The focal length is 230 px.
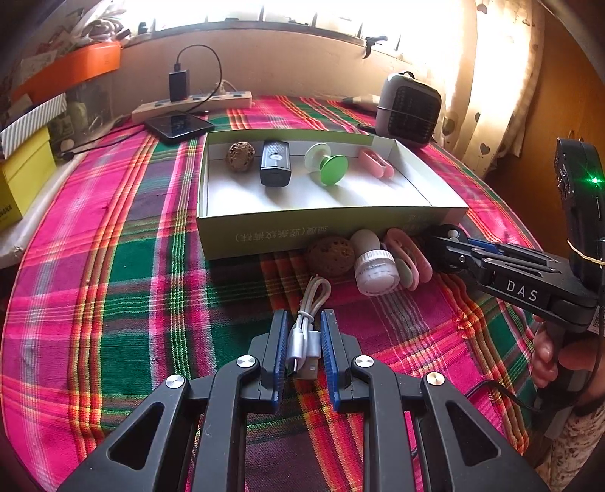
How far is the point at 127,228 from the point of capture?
153 mm

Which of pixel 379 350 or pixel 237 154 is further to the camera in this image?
pixel 237 154

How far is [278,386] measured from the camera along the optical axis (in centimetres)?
7.1

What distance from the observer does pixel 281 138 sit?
0.765 feet

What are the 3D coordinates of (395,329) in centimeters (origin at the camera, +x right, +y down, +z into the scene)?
(5.9, 4.5, 13.4)

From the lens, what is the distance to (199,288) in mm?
133

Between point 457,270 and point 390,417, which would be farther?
point 457,270

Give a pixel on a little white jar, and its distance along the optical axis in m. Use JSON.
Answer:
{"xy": [373, 263], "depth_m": 0.136}

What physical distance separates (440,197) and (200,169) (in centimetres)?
23.9

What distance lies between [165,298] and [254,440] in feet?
0.32

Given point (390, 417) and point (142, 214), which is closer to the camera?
point (390, 417)

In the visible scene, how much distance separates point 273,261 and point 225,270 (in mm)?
32

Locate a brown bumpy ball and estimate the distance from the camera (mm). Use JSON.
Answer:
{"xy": [240, 156], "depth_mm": 200}

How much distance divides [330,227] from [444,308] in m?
0.11

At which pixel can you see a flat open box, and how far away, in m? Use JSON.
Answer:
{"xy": [319, 231], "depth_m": 0.151}

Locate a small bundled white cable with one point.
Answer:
(306,326)

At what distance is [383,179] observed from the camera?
0.827 feet

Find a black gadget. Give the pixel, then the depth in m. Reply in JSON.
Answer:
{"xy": [275, 163], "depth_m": 0.194}

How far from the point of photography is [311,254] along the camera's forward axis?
5.69 inches

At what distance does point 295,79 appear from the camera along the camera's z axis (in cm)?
49.4

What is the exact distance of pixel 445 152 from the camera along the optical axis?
1.438ft

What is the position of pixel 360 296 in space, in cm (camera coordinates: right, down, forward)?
(3.8, 2.5, 14.7)

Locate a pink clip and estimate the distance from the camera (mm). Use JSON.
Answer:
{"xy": [376, 163], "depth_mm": 243}
